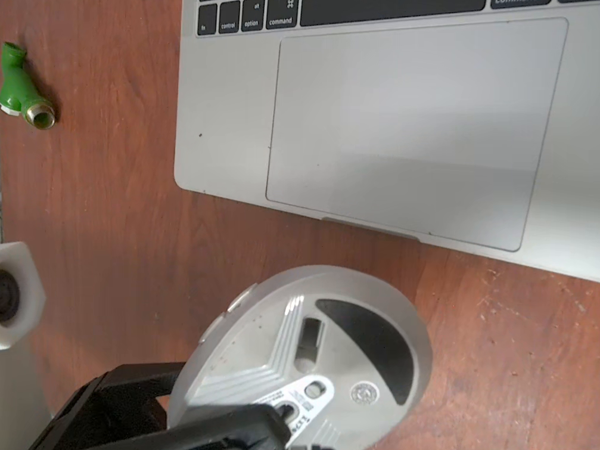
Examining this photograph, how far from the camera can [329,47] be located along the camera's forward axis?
0.695ft

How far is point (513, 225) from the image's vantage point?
0.168m

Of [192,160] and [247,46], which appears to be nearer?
[247,46]

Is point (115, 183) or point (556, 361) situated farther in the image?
point (115, 183)

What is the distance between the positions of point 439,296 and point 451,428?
0.063 meters

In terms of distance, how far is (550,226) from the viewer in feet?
0.527

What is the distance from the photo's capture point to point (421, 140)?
0.188m

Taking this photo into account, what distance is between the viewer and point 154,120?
0.994 ft

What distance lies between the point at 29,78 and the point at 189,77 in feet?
0.773

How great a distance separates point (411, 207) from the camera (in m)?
0.193

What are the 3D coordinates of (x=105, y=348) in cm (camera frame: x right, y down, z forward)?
(-18.1, 10.8, 36.8)

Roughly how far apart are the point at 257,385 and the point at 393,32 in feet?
0.517

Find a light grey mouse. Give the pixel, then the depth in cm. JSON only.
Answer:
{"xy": [307, 354], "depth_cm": 12.6}

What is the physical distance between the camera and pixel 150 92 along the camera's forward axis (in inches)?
11.97

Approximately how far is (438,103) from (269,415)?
141 mm

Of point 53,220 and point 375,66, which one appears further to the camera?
point 53,220

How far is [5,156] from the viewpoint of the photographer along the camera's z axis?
1.501ft

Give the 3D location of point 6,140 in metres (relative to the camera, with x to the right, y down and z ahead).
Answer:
(-0.325, -0.086, 0.452)
